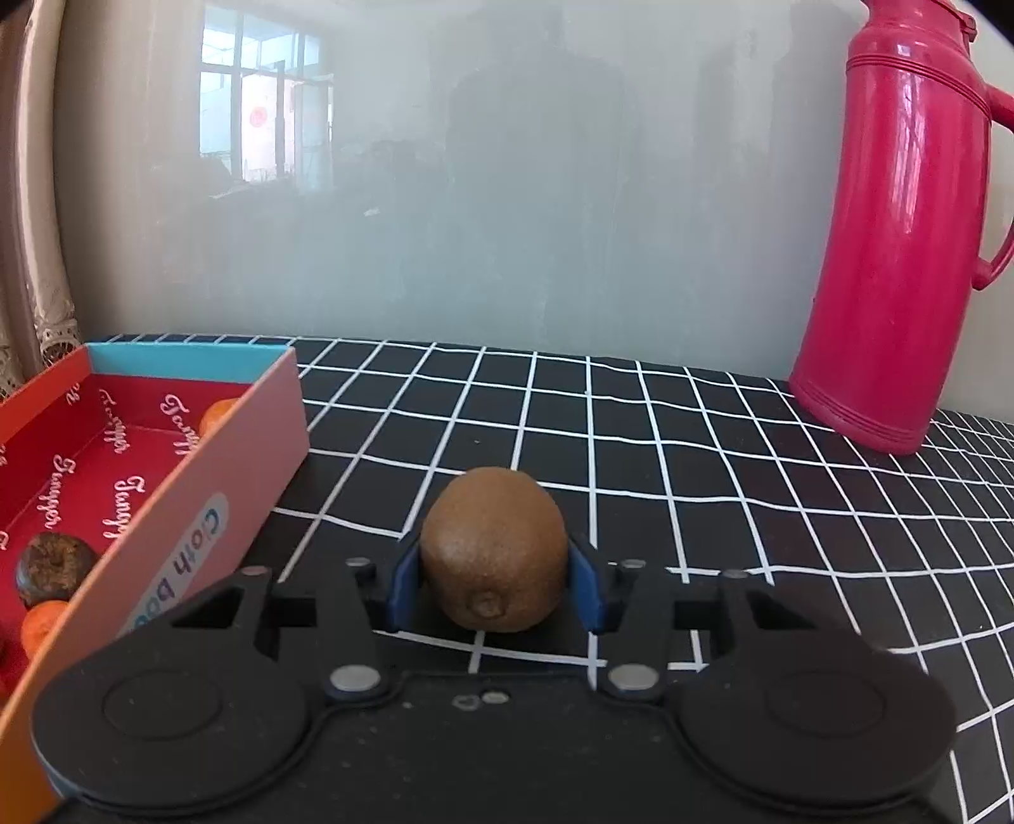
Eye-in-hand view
If the tall pink thermos jug at x=867, y=385 were pushed directly away from the kiwi at x=494, y=533, would it move to the left or right in the image?
=> Right.
Packing a shelf left to right in the order shown in the photo, does the kiwi at x=494, y=533 go in after or before the tall pink thermos jug at x=867, y=385?
=> Before.
Suppose the image is a map with north at the bottom. Is the tall pink thermos jug at x=867, y=385 north of the kiwi at x=494, y=533?
=> No.
If the red fruit box at x=103, y=453 were shoved to the left across the picture, would it head toward the edge or the middle?
=> The edge.
When handing tools across in bottom-to-top image order, which of the kiwi at x=494, y=533 or the tall pink thermos jug at x=867, y=385 passes over last?
=> The tall pink thermos jug.
